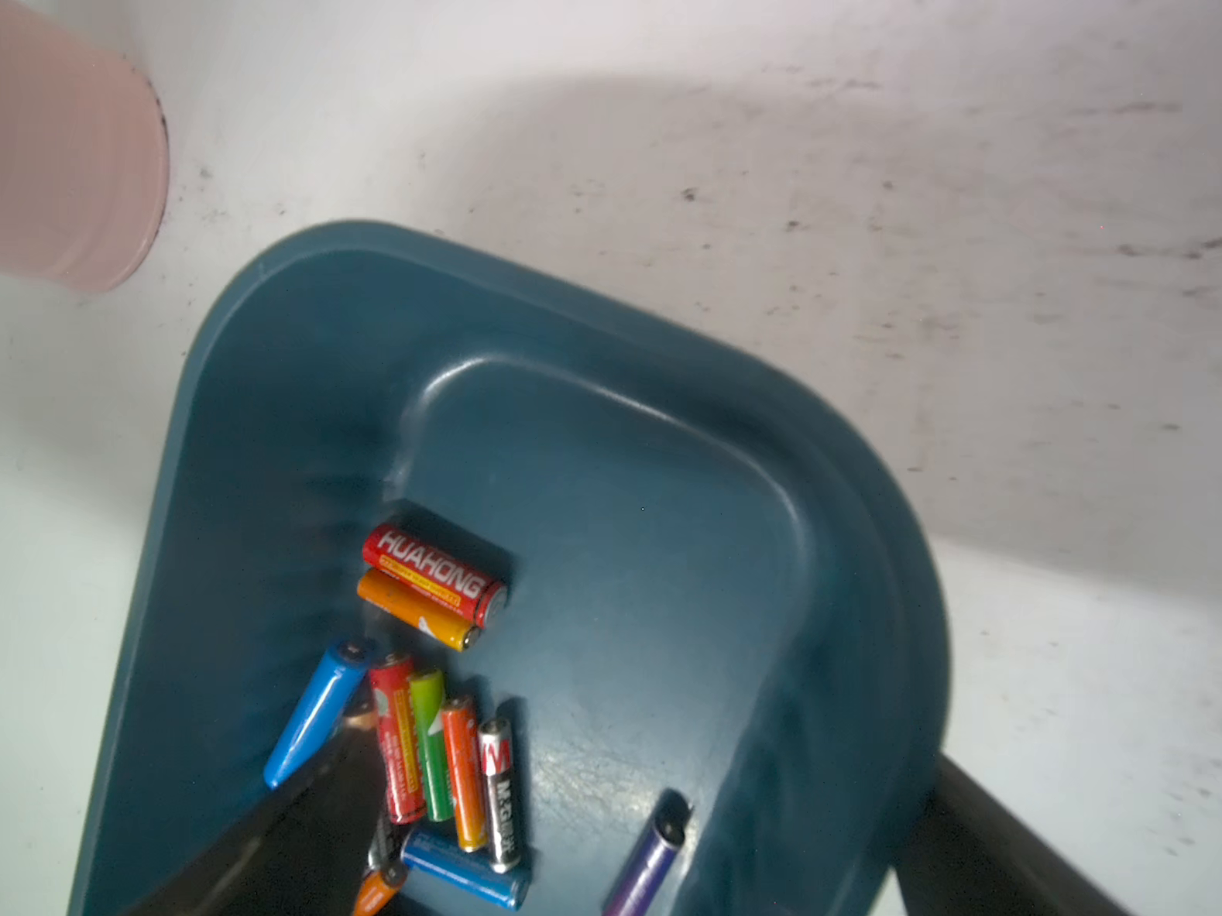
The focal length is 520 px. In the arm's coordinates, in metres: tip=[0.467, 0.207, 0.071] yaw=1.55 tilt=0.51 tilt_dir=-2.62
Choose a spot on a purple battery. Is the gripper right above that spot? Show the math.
Purple battery: at (661, 837)
Spot straight below the gripper: (670, 644)
Offset right in the image ≈ -0.002 m
Offset up in the image ≈ -0.054 m
Image right, in the arm's axes = (cos(yaw), sin(yaw)) = (cos(1.55), sin(1.55)) = (0.021, 1.000)
Image up, in the arm's axes = (-sin(yaw), cos(yaw)) = (-1.000, 0.021)
Move = offset right × image right + offset up × image up = -0.002 × (0.021, 1.000) + (-0.054) × (-1.000, 0.021) = (0.054, -0.003) m
New position = tip + move = (0.467, 0.207) + (0.054, -0.003) = (0.521, 0.204) m
Distance to move = √(0.054² + (-0.003)²) = 0.054 m
Lined up (within 0.02 m)? 0.054 ≥ 0.02, so no
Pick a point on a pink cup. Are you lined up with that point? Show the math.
Pink cup: at (16, 124)
Spot straight below the gripper: (670, 644)
Offset right in the image ≈ -0.211 m
Offset up in the image ≈ 0.149 m
Image right, in the arm's axes = (cos(yaw), sin(yaw)) = (cos(1.55), sin(1.55)) = (0.021, 1.000)
Image up, in the arm's axes = (-sin(yaw), cos(yaw)) = (-1.000, 0.021)
Move = offset right × image right + offset up × image up = -0.211 × (0.021, 1.000) + 0.149 × (-1.000, 0.021) = (-0.153, -0.208) m
New position = tip + move = (0.467, 0.207) + (-0.153, -0.208) = (0.314, -0.001) m
Distance to move = √((-0.153)² + (-0.208)²) = 0.258 m
Lined up (within 0.02 m)? 0.258 ≥ 0.02, so no
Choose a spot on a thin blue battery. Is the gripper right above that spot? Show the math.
Thin blue battery: at (434, 853)
Spot straight below the gripper: (670, 644)
Offset right in the image ≈ -0.078 m
Offset up in the image ≈ -0.074 m
Image right, in the arm's axes = (cos(yaw), sin(yaw)) = (cos(1.55), sin(1.55)) = (0.021, 1.000)
Image up, in the arm's axes = (-sin(yaw), cos(yaw)) = (-1.000, 0.021)
Move = offset right × image right + offset up × image up = -0.078 × (0.021, 1.000) + (-0.074) × (-1.000, 0.021) = (0.072, -0.080) m
New position = tip + move = (0.467, 0.207) + (0.072, -0.080) = (0.539, 0.127) m
Distance to move = √(0.072² + (-0.080)²) = 0.108 m
Lined up (within 0.02 m)? 0.108 ≥ 0.02, so no
